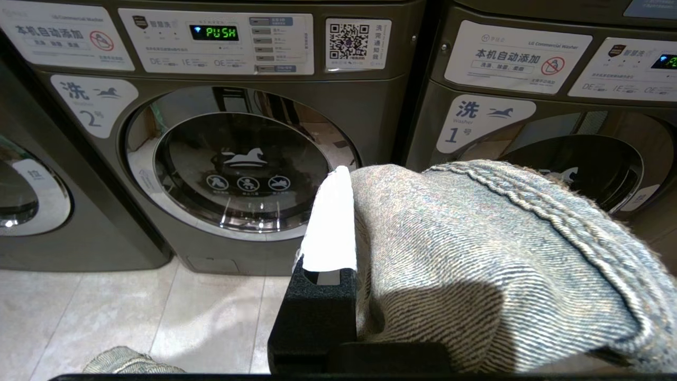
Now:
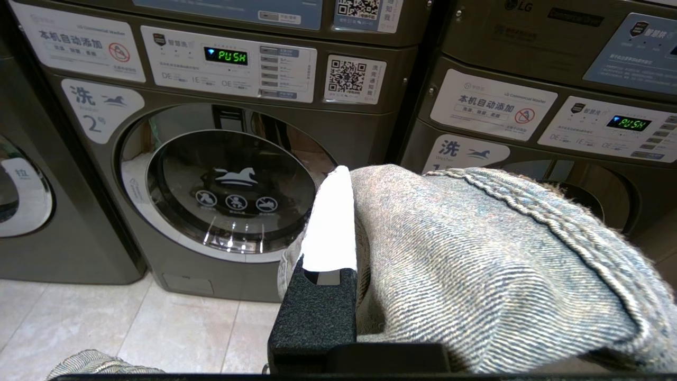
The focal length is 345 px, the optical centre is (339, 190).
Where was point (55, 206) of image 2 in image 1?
[73, 201]
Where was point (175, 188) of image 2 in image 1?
[186, 174]
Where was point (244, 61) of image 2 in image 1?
[235, 36]
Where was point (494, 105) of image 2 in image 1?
[517, 57]
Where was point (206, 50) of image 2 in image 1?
[191, 28]
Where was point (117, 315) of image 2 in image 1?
[150, 298]
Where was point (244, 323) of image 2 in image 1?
[271, 298]
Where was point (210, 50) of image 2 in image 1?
[196, 27]
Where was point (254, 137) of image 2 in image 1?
[260, 117]
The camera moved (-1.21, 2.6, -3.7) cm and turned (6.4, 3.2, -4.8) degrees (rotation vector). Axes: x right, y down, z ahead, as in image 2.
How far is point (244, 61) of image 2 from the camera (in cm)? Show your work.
Same point in image 1: (235, 36)
Lens distortion: small
Corrected for the turn = (235, 36) rotated by (-6.4, -3.2, 4.8) degrees = (230, 69)
Disparity in x = 230 - 244 = -14 px
Pixels from centre = 230 - 339 = -109 px
Depth = (focal length * move right - pixels from centre * move ahead) / disparity = (345 * (-1.21) - (-109) * (-3.7)) / (-14) = (-417.45 - 403.3) / (-14) = -820.75 / (-14) = 58.6 cm
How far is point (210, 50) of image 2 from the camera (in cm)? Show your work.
Same point in image 1: (196, 27)
Lens distortion: small
Corrected for the turn = (196, 27) rotated by (-6.4, -3.2, 4.8) degrees = (193, 57)
Disparity in x = 193 - 210 = -17 px
Pixels from centre = 193 - 339 = -146 px
Depth = (focal length * move right - pixels from centre * move ahead) / disparity = (345 * (-1.21) - (-146) * (-3.7)) / (-17) = (-417.45 - 540.2) / (-17) = -957.65 / (-17) = 56.3 cm
